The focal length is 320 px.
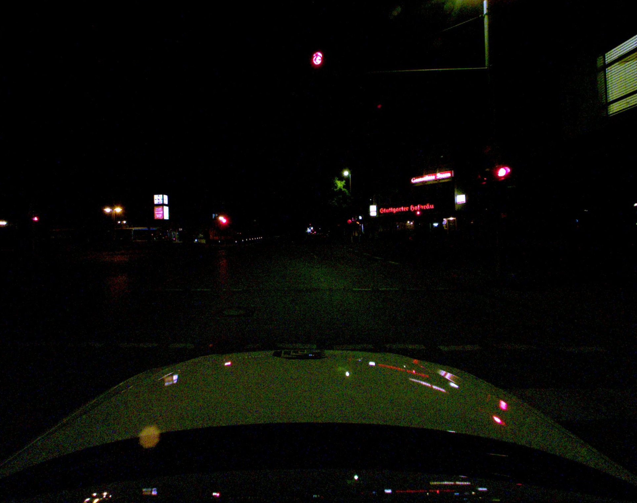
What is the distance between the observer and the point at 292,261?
1610 cm

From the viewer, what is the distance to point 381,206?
40.7 m

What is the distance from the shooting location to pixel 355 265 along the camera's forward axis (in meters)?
14.1

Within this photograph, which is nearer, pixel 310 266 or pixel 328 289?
pixel 328 289

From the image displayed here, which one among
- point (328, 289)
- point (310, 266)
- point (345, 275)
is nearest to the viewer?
point (328, 289)

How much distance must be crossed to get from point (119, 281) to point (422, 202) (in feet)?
107

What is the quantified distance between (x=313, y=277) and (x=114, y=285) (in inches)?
241

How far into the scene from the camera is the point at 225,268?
13348 millimetres

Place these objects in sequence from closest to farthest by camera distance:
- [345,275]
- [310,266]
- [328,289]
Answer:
[328,289]
[345,275]
[310,266]

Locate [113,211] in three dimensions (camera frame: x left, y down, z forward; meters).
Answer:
(18.59, -3.55, 27.66)

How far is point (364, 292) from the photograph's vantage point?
8.03m

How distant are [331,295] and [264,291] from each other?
1743 mm

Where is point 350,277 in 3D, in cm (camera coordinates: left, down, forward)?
(-103, 83, 1047)

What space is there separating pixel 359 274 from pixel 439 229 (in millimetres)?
29257

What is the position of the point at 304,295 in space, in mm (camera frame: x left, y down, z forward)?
(325, 1007, 7610)

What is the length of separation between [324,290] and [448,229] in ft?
110

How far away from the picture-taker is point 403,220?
145ft

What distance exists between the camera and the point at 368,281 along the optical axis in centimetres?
974

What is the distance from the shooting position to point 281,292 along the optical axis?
25.9 feet

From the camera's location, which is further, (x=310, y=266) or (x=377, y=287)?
(x=310, y=266)

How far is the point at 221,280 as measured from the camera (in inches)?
389

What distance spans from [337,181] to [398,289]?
30709mm
